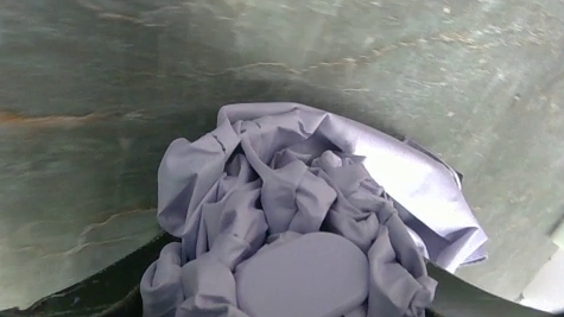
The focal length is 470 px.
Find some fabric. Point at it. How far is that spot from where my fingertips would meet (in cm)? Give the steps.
Where the fingertips would meet: pixel (275, 217), depth ≈ 14.9 cm
Fabric: pixel (286, 171), depth ≈ 10.5 cm
Forward = object depth - fingertip depth = 10.5 - 14.9 = -4.4 cm
Right of the fingertips ≈ 0.3 cm
Down from the fingertips ≈ -1.6 cm
Distance = sqrt(forward^2 + right^2 + down^2) = sqrt((-4.4)^2 + 0.3^2 + (-1.6)^2) = 4.7 cm
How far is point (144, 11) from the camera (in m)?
0.102
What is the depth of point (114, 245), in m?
0.136
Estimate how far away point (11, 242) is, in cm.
11.4
